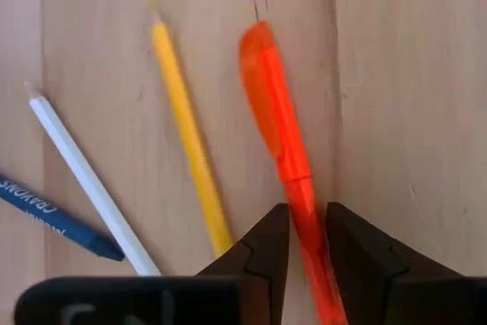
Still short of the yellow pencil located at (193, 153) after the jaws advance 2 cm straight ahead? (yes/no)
no
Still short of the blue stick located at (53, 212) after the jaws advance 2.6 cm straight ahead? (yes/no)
no
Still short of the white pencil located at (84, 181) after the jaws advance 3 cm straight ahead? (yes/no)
no
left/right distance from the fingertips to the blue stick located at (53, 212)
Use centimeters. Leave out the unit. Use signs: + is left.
10.8
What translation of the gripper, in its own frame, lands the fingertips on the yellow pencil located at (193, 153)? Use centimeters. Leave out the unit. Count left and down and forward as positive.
[4.5, -2.0, 0.9]
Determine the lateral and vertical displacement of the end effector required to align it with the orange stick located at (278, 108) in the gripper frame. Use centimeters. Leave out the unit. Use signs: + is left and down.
[1.3, -3.7]
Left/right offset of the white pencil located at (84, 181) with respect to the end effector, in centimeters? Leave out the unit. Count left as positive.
9.2
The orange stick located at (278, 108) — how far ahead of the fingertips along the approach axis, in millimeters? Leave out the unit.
8
